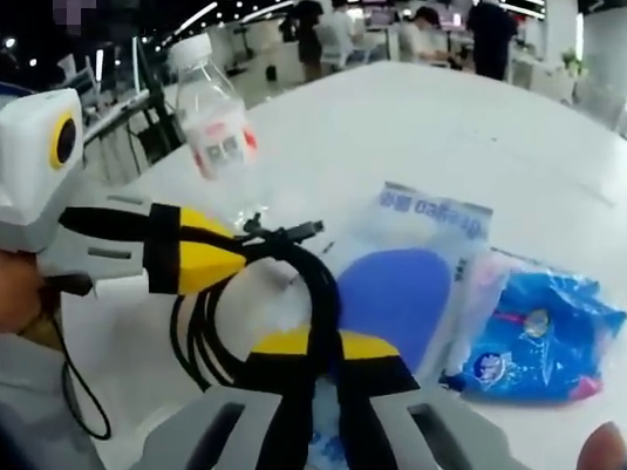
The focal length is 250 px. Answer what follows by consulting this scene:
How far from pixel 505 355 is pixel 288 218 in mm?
209

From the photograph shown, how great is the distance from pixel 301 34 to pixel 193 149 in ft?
11.668

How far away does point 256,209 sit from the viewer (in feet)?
0.783

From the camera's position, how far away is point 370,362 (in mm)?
77

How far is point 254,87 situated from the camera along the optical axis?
155.94 inches

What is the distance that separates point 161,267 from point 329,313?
9.5 cm

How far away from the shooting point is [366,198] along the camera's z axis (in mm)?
236

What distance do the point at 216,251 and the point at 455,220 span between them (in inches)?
6.79

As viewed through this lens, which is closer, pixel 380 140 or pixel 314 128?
pixel 380 140

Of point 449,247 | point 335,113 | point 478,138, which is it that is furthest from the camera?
point 335,113

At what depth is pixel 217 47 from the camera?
381.9cm

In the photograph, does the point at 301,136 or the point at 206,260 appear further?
the point at 301,136

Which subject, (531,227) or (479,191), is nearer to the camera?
(531,227)

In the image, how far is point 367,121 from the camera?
1.210ft

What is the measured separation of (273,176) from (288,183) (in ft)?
0.095

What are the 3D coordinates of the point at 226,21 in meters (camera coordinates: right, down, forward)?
(-1.889, -4.417, 3.525)

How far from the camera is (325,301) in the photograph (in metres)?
0.136

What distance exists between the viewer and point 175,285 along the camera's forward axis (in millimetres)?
118

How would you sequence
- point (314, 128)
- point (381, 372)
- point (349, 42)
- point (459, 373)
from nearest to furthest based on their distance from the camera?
point (381, 372)
point (459, 373)
point (314, 128)
point (349, 42)

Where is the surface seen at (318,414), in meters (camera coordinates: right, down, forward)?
(0.002, 0.101, 0.113)

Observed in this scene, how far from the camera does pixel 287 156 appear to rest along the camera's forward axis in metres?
0.324

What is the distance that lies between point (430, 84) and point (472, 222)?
0.541m

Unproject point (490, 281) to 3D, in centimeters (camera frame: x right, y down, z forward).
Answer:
(10.2, 2.9, 11.6)
